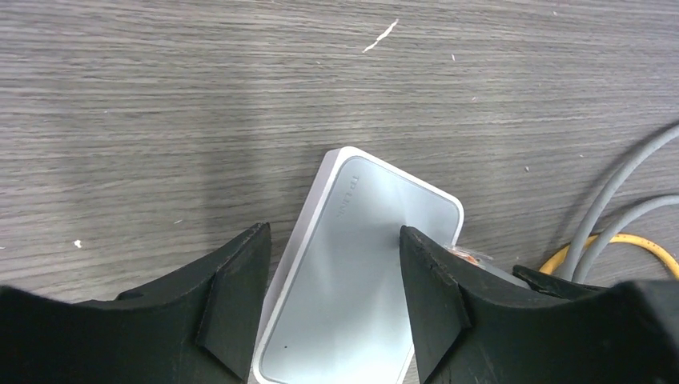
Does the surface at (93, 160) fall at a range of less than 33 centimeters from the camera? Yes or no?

Yes

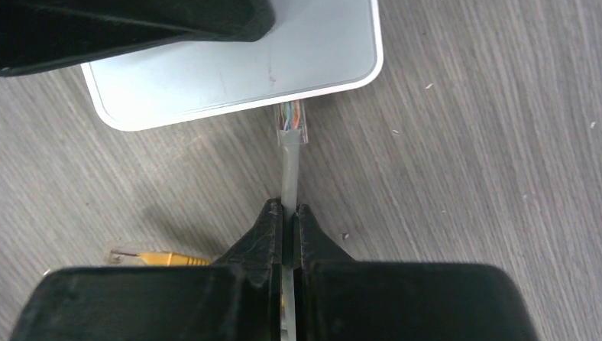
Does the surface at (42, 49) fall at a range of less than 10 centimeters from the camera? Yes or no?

Yes

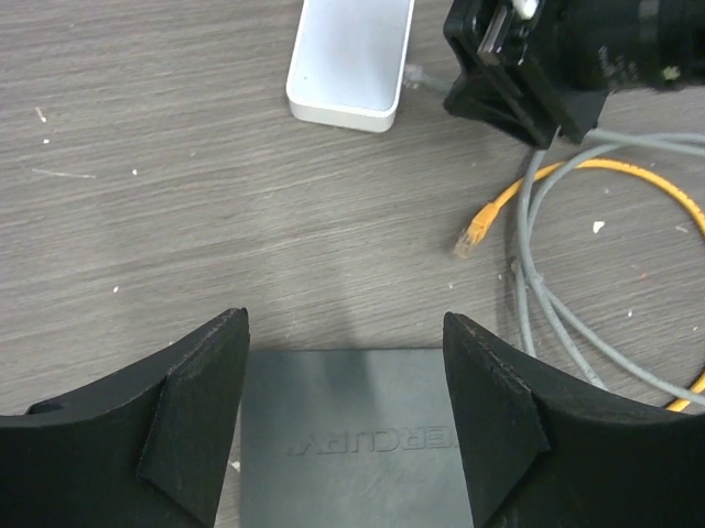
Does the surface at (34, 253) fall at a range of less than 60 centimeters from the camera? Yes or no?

Yes

